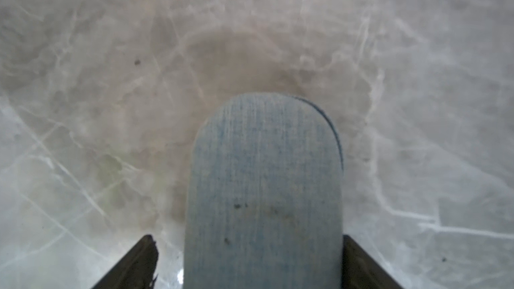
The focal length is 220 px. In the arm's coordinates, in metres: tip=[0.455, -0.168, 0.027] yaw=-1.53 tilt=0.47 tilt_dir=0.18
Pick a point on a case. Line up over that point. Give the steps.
Case: at (262, 202)
Going straight down, the gripper lands at: (245, 249)
Offset right in the picture ≈ 0.007 m
Offset up in the picture ≈ 0.025 m
Picture right, in the arm's axes = (cos(yaw), sin(yaw)) = (cos(-1.53), sin(-1.53)) = (0.041, -0.999)
Picture up, in the arm's axes = (-sin(yaw), cos(yaw)) = (0.999, 0.041)
Move = offset right × picture right + offset up × picture up = 0.007 × (0.041, -0.999) + 0.025 × (0.999, 0.041) = (0.025, -0.006) m
Target = tip + move = (0.455, -0.168) + (0.025, -0.006) = (0.480, -0.174) m
Length of the move = √(0.025² + (-0.006)²) = 0.026 m
Already lined up (within 0.02 m)? 0.026 ≥ 0.02, so no
